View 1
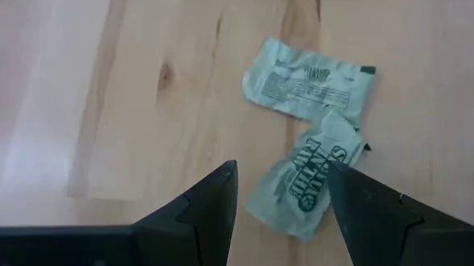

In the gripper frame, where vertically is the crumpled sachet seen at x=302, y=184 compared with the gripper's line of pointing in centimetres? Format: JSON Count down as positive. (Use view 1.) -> {"down_cm": 0.7}
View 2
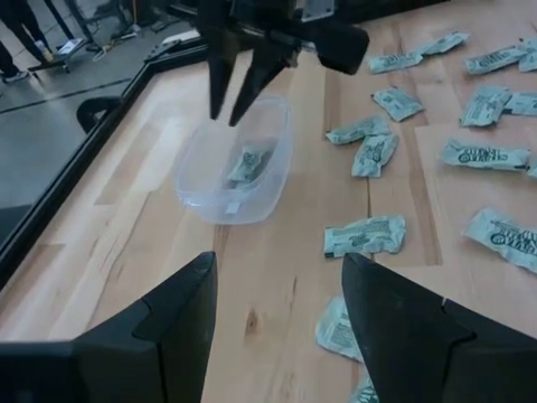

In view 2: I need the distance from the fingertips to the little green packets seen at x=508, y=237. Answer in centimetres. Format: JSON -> {"estimate_cm": 20.0}
